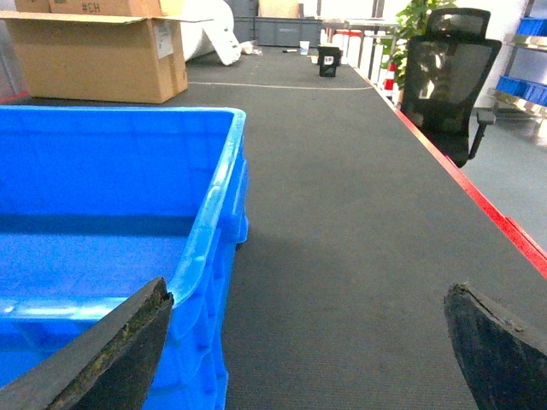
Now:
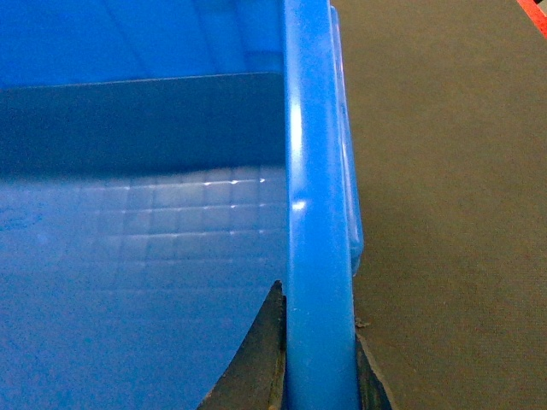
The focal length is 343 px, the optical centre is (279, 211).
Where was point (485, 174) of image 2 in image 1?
[405, 241]
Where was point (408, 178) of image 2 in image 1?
[345, 242]
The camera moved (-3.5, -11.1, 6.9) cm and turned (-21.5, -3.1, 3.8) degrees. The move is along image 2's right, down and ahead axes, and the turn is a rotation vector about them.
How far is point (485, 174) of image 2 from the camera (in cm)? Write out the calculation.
Match in image 1: (405, 241)
Lens distortion: small
With the camera's turn undone = (405, 241) rotated by (21.5, 3.1, -3.8) degrees = (430, 99)
Parallax in y = 99 − 174 = -75 px
Pixels from centre = 99 − 211 = -112 px
Depth = (focal length × move down − pixels from centre × move ahead) ÷ parallax = (343 × (-11.1) − (-112) × 6.9) ÷ (-75) = (-3807.3 − (-772.8)) ÷ (-75) = -3034.5 ÷ (-75) = 40.5 cm
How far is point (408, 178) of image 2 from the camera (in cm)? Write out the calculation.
Match in image 1: (345, 242)
Lens distortion: small
With the camera's turn undone = (345, 242) rotated by (21.5, 3.1, -3.8) degrees = (365, 105)
Parallax in y = 105 − 178 = -73 px
Pixels from centre = 105 − 211 = -106 px
Depth = (focal length × move down − pixels from centre × move ahead) ÷ parallax = (343 × (-11.1) − (-106) × 6.9) ÷ (-73) = (-3807.3 − (-731.4)) ÷ (-73) = -3075.9 ÷ (-73) = 42.1 cm
